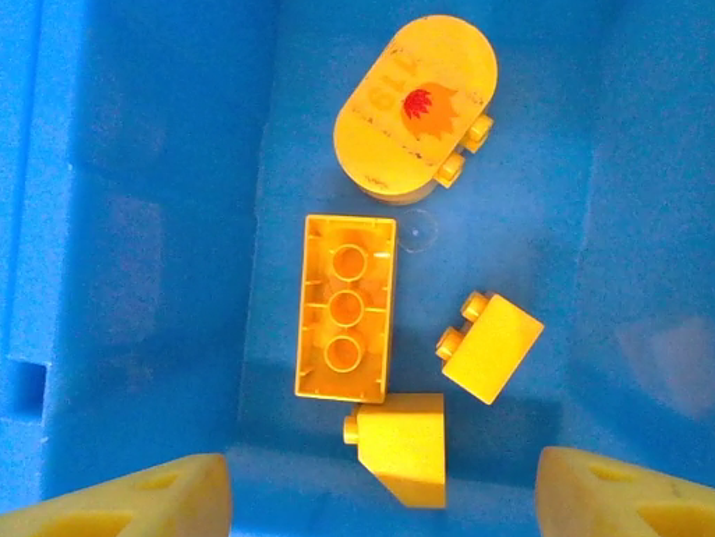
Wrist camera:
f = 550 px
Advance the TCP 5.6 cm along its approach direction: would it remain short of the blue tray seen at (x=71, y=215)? No.
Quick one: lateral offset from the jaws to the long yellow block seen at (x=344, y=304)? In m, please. Left 0.012 m.
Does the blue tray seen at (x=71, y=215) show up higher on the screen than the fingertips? Yes.
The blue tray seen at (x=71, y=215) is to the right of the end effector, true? No.
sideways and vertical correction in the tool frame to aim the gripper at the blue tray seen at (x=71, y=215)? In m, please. Left 0.063 m, up 0.035 m.
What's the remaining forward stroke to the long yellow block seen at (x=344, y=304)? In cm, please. 9.8 cm.
